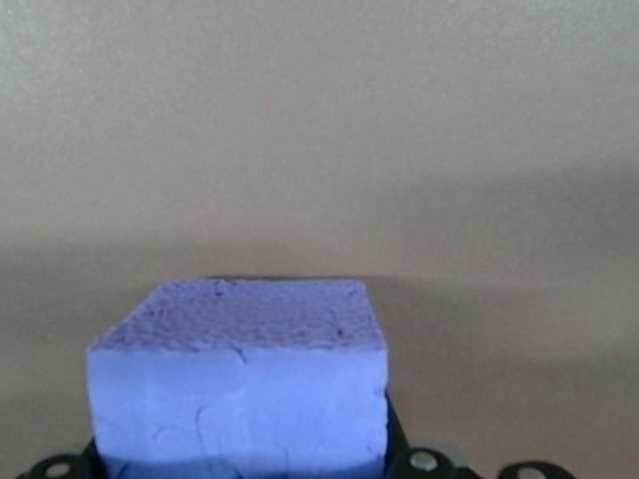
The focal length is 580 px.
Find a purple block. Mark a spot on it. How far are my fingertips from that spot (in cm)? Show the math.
Where the fingertips would meet: at (258, 403), depth ~ 16.4 cm
Purple block: at (238, 400), depth ~ 11.3 cm
Ahead = object depth - fingertip depth = 11.3 - 16.4 = -5.1 cm
Right of the fingertips ~ -0.1 cm
Down from the fingertips ~ -1.9 cm
Total distance = sqrt(ahead**2 + right**2 + down**2) = sqrt((-5.1)**2 + (-0.1)**2 + (-1.9)**2) = 5.4 cm
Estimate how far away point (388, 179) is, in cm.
18.0
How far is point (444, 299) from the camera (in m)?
0.184
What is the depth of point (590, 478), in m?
0.189
